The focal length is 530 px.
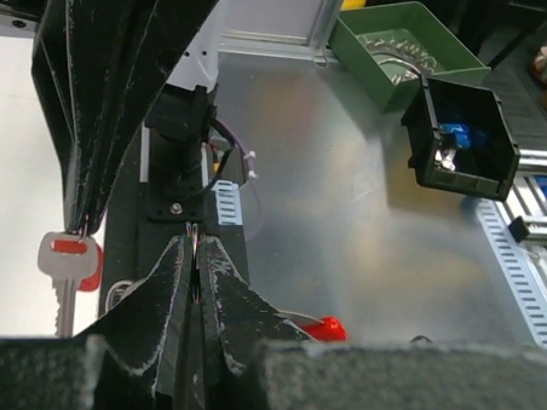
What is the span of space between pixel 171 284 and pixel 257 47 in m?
0.839

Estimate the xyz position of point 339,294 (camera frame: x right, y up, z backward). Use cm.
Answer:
(7.4, -10.4, -63.2)

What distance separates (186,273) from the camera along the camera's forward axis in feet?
0.363

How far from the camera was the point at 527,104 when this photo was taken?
2432 mm

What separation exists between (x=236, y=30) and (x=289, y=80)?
133 mm

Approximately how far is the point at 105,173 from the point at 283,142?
1.895ft

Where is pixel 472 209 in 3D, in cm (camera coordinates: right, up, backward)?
(27.4, -0.6, -77.3)

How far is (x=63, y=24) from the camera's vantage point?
0.193m

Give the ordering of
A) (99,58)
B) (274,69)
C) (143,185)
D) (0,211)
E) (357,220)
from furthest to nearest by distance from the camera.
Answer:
(274,69) → (357,220) → (143,185) → (0,211) → (99,58)

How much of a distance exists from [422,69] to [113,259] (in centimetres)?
63.7

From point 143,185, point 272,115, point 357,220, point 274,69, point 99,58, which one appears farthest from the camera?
point 274,69

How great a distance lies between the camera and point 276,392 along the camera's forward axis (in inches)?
1.27

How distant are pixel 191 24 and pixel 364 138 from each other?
0.650 m

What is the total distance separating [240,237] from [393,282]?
19.4cm

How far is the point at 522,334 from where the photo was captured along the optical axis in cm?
66.2

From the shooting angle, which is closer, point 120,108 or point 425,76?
point 120,108

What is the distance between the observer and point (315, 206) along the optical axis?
70.6 cm

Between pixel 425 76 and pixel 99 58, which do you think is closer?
pixel 99 58

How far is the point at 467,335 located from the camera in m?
0.641

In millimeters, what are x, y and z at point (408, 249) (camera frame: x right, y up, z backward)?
(169, -56, -699)

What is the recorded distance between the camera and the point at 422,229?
0.726 meters

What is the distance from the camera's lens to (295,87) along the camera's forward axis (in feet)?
2.789

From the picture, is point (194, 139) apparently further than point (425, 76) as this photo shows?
No
